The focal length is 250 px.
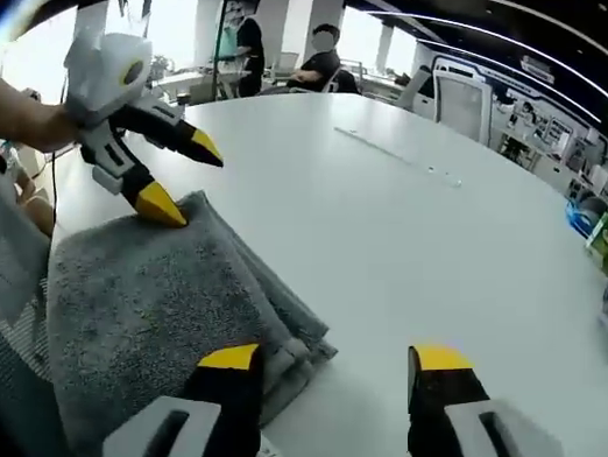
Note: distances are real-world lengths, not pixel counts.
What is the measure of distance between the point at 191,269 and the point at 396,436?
6.35 inches

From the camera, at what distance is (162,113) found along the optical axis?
0.196 m

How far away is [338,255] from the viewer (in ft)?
0.684

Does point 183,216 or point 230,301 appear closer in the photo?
point 230,301

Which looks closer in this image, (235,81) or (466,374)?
(466,374)

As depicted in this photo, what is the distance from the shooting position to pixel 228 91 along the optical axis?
6.796ft

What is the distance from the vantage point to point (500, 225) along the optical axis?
0.914 feet

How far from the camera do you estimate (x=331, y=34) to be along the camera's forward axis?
1757mm

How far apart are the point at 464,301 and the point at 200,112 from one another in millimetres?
707

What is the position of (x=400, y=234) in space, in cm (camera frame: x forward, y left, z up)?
(23.9, -9.8, -0.6)

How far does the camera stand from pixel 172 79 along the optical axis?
72.79 inches

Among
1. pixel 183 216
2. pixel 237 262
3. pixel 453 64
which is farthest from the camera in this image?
pixel 453 64

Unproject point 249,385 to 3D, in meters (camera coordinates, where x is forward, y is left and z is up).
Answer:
(0.073, 0.020, -0.055)

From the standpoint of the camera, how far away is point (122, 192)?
0.519 ft

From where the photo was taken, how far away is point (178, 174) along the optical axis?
0.993 feet

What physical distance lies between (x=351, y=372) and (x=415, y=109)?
8.853 ft

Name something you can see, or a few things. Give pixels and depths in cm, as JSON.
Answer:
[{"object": "table", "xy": [408, 223], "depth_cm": 25.6}, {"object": "towel", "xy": [152, 306], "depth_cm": 12.0}]

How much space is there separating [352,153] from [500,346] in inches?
14.01
